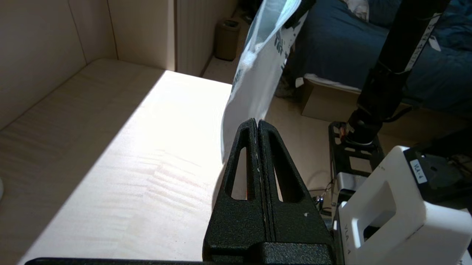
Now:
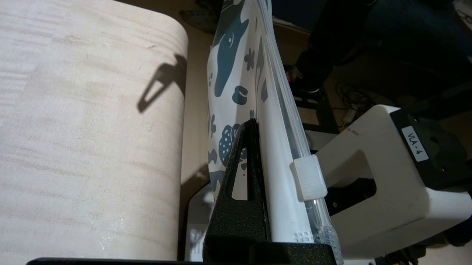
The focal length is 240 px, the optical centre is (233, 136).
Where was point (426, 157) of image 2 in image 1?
[425, 180]
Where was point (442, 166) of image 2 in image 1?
[439, 188]
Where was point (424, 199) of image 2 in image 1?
[423, 209]
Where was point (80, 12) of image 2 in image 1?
[204, 89]
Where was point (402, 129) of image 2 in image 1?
[410, 162]
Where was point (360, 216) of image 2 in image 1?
[386, 233]
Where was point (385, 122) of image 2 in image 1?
[400, 157]
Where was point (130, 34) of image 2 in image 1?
[228, 100]
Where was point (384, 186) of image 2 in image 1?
[400, 205]
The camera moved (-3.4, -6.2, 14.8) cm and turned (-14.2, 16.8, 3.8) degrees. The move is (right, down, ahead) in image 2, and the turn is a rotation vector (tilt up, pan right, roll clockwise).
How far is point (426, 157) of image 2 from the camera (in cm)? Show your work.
In image 1: (425, 180)
Lens distortion: too large to triangulate
Estimated depth ≈ 23.0 cm
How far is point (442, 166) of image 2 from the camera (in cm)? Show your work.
In image 1: (439, 188)
Lens distortion: too large to triangulate
Estimated depth ≈ 22.7 cm
